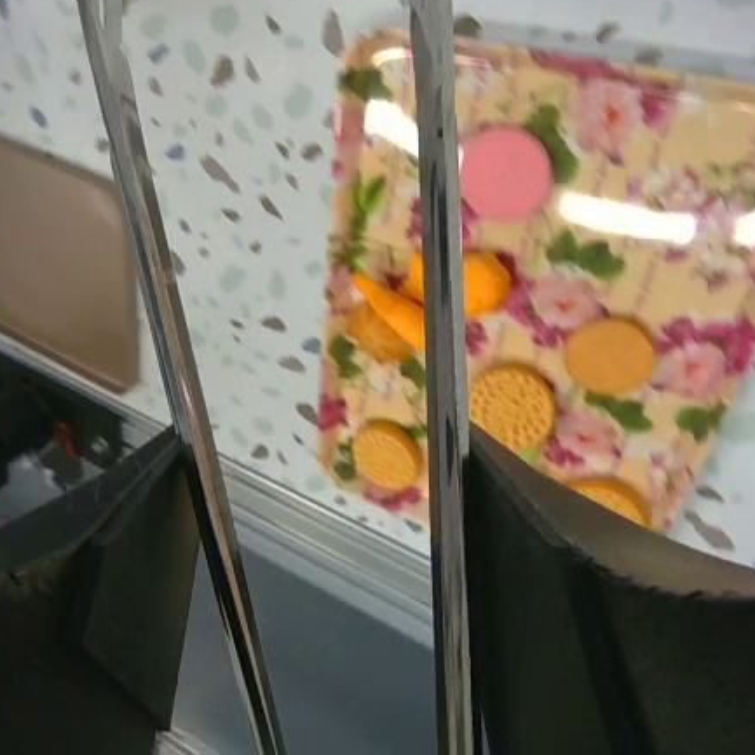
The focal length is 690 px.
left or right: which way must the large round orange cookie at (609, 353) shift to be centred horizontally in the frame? left
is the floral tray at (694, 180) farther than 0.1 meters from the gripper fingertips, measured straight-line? yes
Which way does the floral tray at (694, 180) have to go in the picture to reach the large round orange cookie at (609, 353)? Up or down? down
